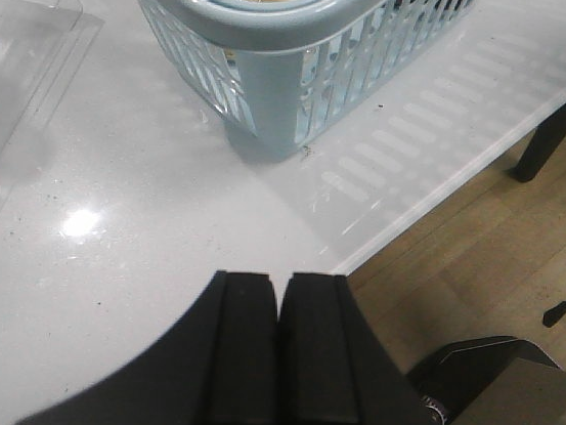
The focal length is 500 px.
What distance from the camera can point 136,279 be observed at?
373mm

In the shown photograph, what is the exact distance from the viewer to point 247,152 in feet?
1.35

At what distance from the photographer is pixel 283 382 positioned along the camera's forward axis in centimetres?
8.4

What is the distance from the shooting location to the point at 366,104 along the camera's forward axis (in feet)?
1.39

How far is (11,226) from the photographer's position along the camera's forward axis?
39.3 centimetres

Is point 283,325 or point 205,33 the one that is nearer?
point 283,325

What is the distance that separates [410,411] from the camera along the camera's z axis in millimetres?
74

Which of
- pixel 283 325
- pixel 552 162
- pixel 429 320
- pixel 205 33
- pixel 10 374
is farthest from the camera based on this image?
pixel 552 162

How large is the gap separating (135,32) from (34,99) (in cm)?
11.0

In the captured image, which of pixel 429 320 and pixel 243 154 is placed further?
pixel 429 320

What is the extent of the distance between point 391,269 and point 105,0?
0.80m

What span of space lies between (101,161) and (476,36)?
345 mm

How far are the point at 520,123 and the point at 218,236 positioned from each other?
262 mm

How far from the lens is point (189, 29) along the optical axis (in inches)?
9.71

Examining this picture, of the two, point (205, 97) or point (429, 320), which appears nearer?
point (205, 97)

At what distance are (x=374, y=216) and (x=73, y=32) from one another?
0.33 m

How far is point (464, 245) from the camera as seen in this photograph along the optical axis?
3.601 feet

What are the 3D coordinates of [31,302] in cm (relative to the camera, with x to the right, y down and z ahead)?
(-18.2, 6.5, 36.7)

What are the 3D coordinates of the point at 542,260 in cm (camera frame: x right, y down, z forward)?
(54.9, 10.1, 107.5)

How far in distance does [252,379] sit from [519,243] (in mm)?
1136

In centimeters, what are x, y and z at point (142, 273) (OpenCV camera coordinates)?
(-10.4, 4.5, 37.4)

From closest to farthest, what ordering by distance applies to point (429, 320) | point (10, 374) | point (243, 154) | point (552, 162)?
point (10, 374) → point (243, 154) → point (429, 320) → point (552, 162)

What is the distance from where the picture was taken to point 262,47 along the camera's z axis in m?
0.24
